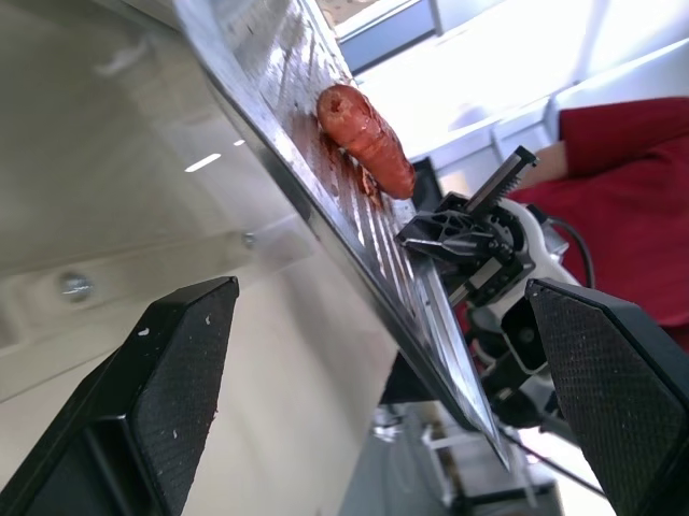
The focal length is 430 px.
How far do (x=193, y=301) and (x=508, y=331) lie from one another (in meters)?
0.203

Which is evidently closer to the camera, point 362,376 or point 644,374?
point 644,374

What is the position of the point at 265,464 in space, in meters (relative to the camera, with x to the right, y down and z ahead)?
(-0.041, 0.107, 0.221)

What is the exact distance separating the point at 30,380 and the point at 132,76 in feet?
0.554

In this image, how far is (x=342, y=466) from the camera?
29.5cm

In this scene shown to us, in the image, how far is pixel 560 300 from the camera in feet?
0.295

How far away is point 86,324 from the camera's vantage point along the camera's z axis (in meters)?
0.158

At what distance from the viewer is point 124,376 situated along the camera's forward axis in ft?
0.202

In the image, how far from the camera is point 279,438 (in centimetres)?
24.0

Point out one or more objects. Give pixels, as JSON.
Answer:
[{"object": "red-clothed person", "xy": [636, 205]}]

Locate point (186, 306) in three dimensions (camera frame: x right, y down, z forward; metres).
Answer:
(-0.028, 0.008, 0.075)

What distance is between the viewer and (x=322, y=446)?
0.913 ft

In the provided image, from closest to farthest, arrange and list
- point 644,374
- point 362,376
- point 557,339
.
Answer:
point 644,374
point 557,339
point 362,376

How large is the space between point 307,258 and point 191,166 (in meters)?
0.132

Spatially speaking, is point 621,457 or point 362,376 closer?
point 621,457

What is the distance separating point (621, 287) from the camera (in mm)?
681

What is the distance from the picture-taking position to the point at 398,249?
173 mm

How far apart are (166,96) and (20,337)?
0.550ft
